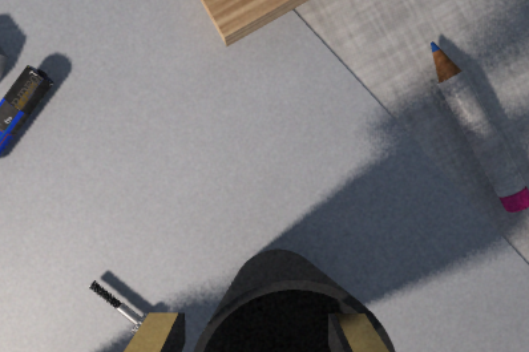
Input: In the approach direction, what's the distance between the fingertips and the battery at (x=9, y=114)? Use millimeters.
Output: approx. 83 millimeters
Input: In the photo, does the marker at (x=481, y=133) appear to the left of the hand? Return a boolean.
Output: false
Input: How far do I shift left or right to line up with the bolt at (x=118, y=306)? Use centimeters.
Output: left: 6.8 centimeters
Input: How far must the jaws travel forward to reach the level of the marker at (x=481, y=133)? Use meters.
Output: approx. 0.087 meters
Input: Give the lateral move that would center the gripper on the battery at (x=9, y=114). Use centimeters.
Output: left: 11.7 centimeters
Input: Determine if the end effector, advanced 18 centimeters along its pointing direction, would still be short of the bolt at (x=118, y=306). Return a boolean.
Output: false
